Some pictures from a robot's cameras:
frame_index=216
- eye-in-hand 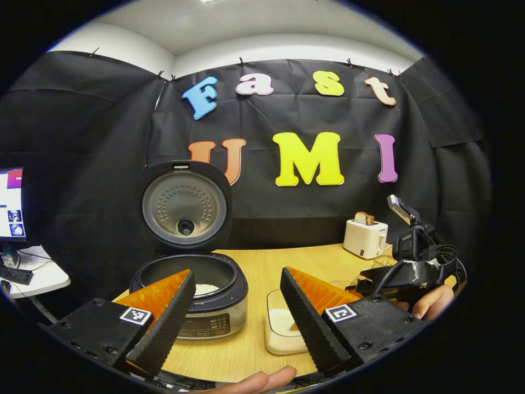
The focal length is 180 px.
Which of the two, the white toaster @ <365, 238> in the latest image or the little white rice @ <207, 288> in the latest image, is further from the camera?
white toaster
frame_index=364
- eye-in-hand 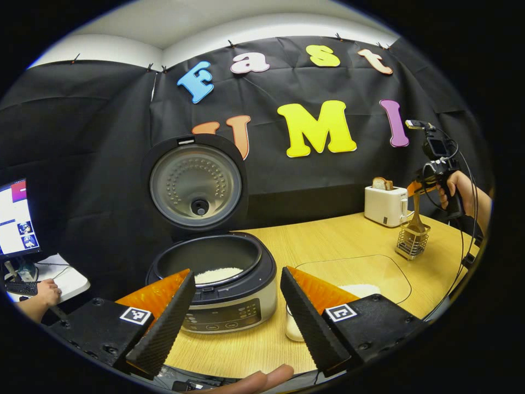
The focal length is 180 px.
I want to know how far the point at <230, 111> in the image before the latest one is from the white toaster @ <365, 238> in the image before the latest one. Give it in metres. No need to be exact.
0.93
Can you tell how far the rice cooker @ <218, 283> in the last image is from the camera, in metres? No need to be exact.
0.19
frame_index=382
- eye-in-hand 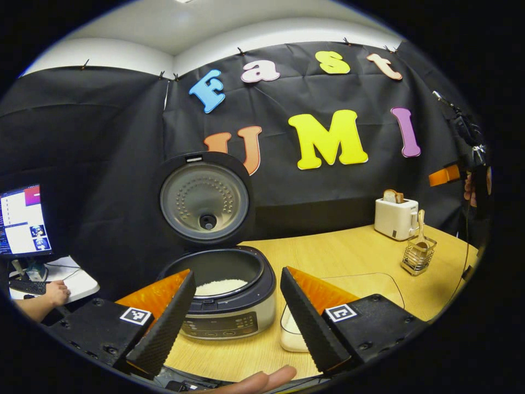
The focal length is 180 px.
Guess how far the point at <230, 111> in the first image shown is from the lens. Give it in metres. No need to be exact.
0.81
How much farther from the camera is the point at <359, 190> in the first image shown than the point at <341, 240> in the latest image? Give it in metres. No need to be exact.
0.11
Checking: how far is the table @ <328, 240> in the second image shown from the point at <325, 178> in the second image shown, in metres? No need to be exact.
0.32
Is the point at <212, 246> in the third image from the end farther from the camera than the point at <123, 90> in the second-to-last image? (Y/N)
N
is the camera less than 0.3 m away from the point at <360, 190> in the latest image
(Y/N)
N
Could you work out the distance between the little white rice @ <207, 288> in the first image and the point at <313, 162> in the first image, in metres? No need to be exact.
0.69
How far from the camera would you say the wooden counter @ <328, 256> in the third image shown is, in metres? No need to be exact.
0.53
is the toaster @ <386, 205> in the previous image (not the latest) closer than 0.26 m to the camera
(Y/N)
N
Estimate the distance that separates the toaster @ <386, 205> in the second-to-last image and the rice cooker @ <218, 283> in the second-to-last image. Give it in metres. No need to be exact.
0.63
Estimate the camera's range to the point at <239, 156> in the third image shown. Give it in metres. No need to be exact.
0.81
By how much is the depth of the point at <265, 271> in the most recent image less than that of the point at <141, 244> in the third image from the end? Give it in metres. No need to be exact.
0.50
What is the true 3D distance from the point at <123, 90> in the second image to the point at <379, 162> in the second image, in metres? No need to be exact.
1.42
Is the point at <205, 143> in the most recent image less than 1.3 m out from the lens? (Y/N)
Y
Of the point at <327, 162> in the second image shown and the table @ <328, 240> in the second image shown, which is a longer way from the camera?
point at <327, 162> in the second image shown
